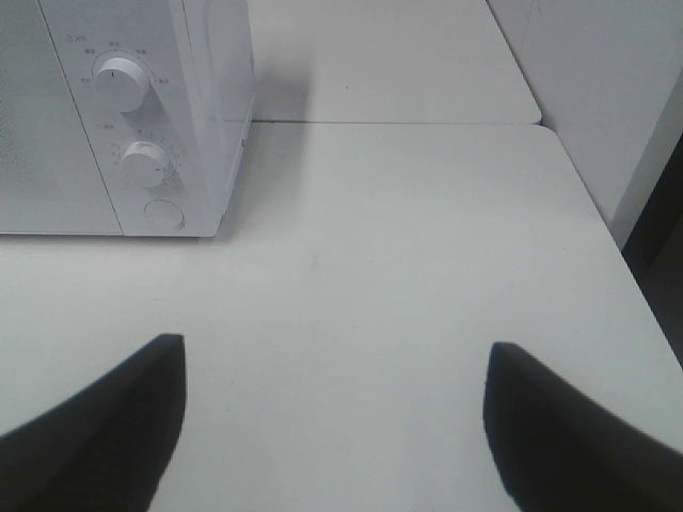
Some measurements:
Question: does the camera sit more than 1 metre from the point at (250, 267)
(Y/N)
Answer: N

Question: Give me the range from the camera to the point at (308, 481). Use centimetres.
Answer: 36.0 centimetres

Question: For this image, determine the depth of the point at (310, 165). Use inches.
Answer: 24.7 inches

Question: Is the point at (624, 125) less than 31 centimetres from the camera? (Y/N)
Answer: N

